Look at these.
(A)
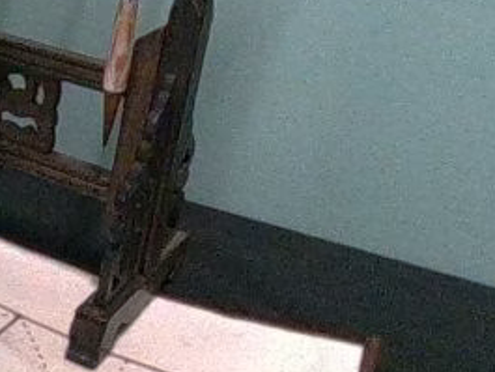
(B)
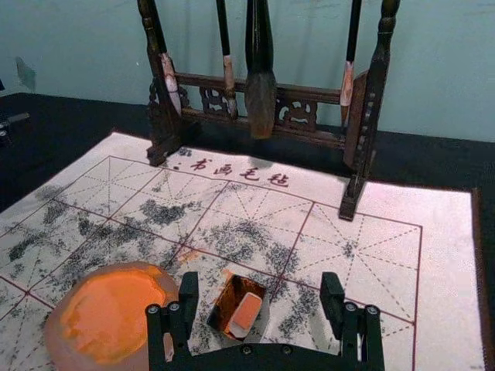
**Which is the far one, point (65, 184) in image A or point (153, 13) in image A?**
point (153, 13) in image A

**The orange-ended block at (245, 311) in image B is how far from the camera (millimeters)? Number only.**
162

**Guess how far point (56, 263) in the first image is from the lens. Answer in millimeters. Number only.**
344

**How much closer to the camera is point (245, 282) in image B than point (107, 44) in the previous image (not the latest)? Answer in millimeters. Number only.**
226

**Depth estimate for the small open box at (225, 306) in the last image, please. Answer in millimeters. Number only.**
200

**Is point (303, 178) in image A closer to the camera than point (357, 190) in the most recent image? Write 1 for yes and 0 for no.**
0

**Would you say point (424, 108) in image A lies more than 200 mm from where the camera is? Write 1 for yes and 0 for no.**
1

